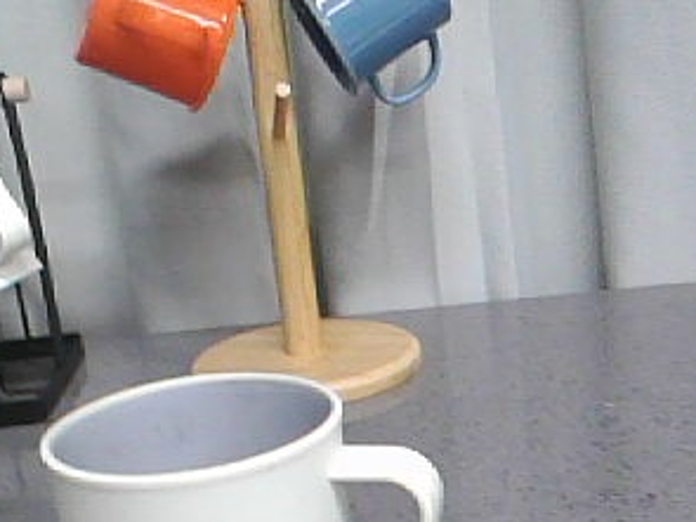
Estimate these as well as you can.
[request] How far into the scene is pixel <638, 242>, counting from the camera? In millimetres, please. Leave out the unit.
[reply] 768
[request] what depth is pixel <536, 194> at
In millimetres, please. Leave out the unit.
[reply] 782
[request] Is pixel <121, 48> farther from the camera than pixel <602, 83>, or is it the other way around?
[reply] pixel <602, 83>
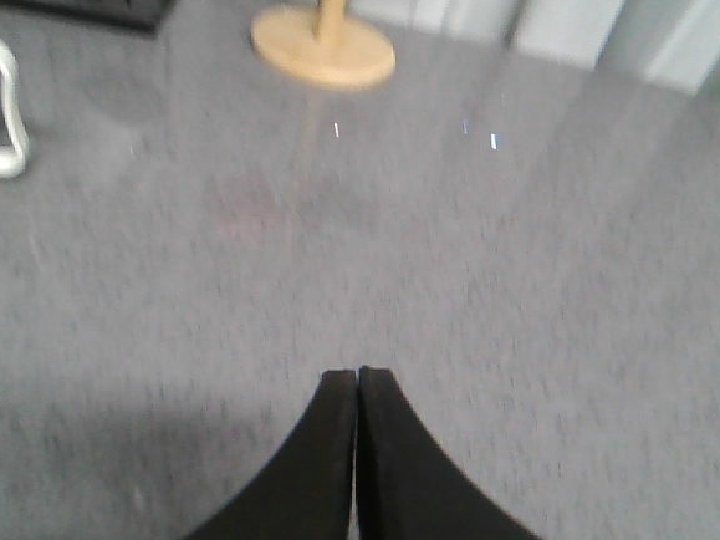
[request] How far into the scene is pixel <552, 302>, counting from the camera? In millimetres, please. Leave out the unit.
[reply] 382
[request] what depth is pixel <442, 530> at
In millimetres, please. Leave out the unit.
[reply] 65
[request] Is pixel <212, 406> farther from the camera than pixel <0, 32>, or is it the other way around?
[reply] pixel <0, 32>
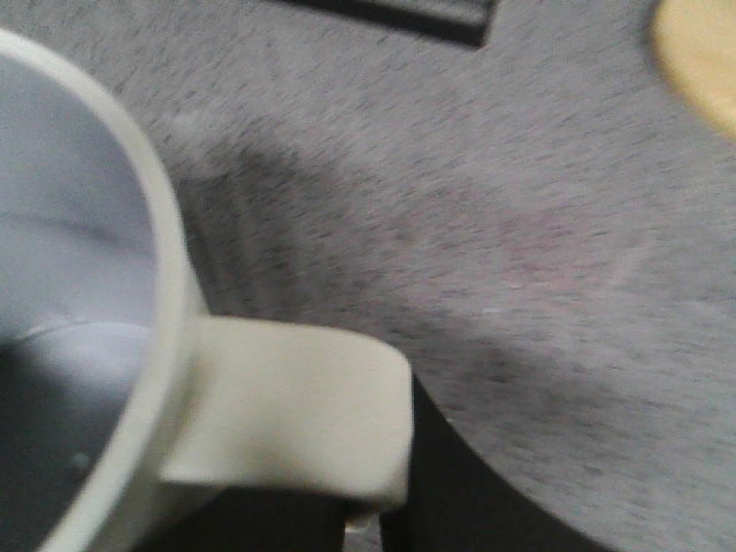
[request] How far into the scene is pixel <70, 330>, counting from the camera? In millimetres, please. Leave out the unit.
[reply] 157
[request] what depth is pixel <629, 460> at
In millimetres, please. Leave out the unit.
[reply] 184
[request] Is pixel <108, 283> farther from the camera than pixel <358, 507>, or is it the other way around?
[reply] pixel <108, 283>
